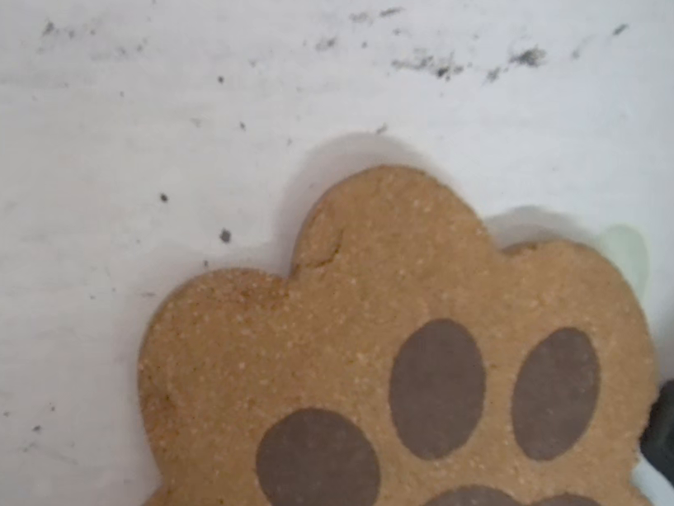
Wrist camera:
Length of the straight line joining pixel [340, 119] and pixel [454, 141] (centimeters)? Approximately 2.4cm.
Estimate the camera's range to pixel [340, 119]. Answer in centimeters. 10.8cm, roughly.
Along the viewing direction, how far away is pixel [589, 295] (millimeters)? Close to 120mm.
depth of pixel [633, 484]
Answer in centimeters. Its depth is about 12.4cm.
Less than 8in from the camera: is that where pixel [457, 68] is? Yes
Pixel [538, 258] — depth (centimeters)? Pixel [538, 258] sits about 11.6cm away.
